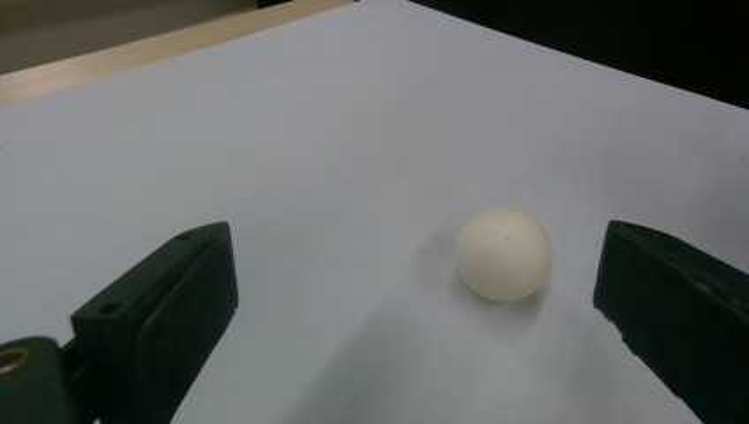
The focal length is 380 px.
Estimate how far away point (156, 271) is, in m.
0.06
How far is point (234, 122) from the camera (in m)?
0.26
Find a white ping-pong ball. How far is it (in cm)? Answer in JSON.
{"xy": [502, 249], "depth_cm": 14.9}
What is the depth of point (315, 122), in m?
0.26
